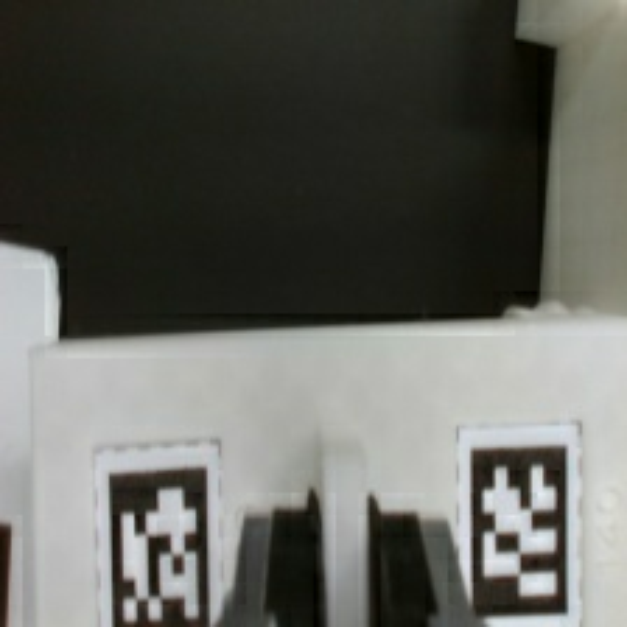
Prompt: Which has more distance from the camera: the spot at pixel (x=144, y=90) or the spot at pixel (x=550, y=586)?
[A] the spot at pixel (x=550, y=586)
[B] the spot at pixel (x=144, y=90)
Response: B

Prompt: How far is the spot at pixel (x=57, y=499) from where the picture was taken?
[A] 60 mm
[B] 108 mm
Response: B

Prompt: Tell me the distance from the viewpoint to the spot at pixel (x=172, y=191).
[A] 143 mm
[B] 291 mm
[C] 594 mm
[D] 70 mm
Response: A

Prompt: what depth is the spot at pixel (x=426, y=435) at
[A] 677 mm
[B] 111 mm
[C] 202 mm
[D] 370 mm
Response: B

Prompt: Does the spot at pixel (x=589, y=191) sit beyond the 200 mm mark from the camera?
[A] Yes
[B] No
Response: B

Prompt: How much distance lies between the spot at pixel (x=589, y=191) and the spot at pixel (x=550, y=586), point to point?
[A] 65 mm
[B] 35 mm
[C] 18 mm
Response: A

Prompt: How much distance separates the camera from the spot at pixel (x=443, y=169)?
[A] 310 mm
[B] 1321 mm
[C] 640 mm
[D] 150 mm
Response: D

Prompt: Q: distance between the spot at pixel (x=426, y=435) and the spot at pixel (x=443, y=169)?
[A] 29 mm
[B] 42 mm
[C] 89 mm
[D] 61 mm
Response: D

